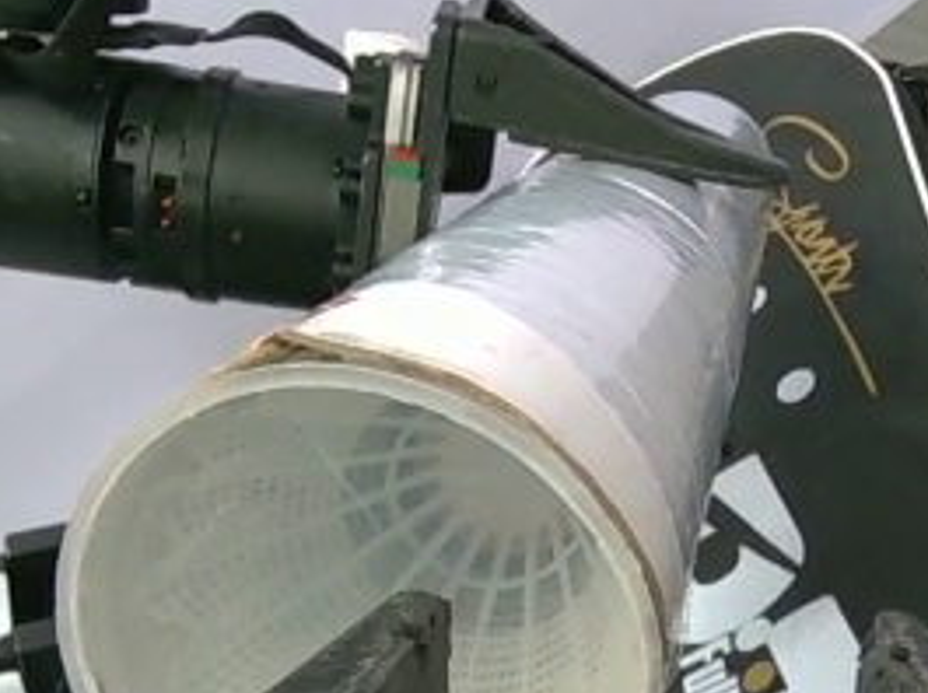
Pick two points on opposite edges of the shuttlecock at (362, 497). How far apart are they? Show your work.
True span ≈ 6.3 cm
Opposite edges: (123, 444), (686, 570)
Span in the image = √((686 - 123)² + (570 - 444)²) = 577 px
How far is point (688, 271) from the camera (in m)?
0.25
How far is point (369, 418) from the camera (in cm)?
17.4
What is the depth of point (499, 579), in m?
0.19
